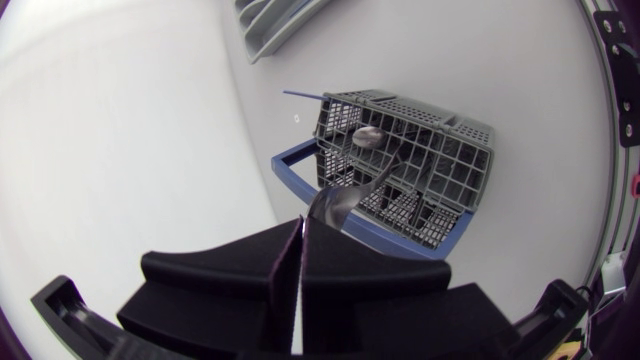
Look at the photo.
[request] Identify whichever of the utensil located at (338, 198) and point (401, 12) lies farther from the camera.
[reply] point (401, 12)
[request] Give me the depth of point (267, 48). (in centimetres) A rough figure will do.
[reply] 46
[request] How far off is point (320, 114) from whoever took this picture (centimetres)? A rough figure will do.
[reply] 30
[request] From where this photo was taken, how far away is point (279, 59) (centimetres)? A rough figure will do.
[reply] 51
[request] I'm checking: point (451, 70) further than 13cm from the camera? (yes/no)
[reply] Yes
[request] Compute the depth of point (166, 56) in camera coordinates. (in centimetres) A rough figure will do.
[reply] 58
